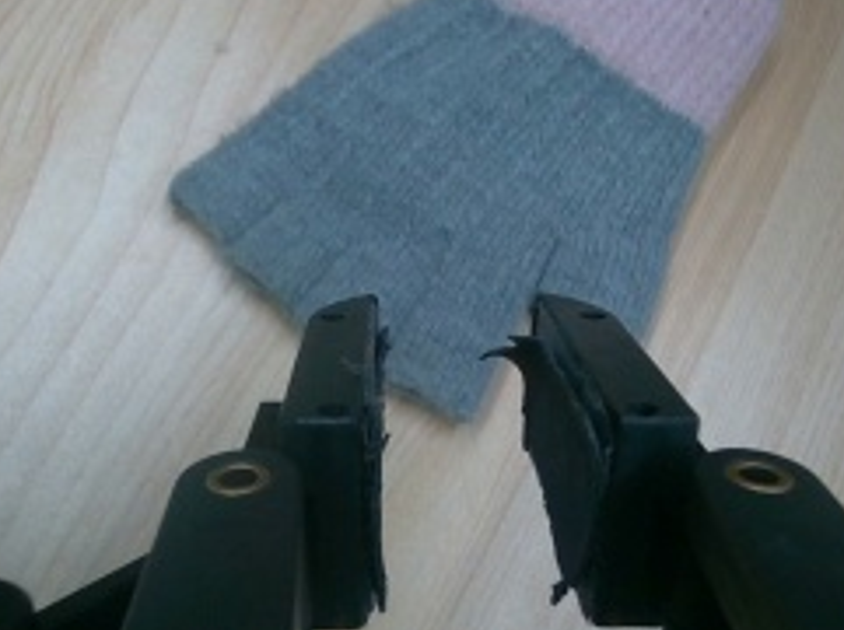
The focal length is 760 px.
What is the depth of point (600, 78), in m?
0.22
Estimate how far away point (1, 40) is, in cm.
19.9
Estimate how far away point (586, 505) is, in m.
0.08
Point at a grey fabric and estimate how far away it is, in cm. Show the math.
Position in the image: (460, 176)
Edges: (295, 86), (641, 323)
Apparent size = sqrt((641 - 295)^2 + (323 - 86)^2) = 419 px
Actual size: about 11.0 cm
Distance = focal length * actual size / apparent size = 760 * 11.0 / 419 = 20.0 cm
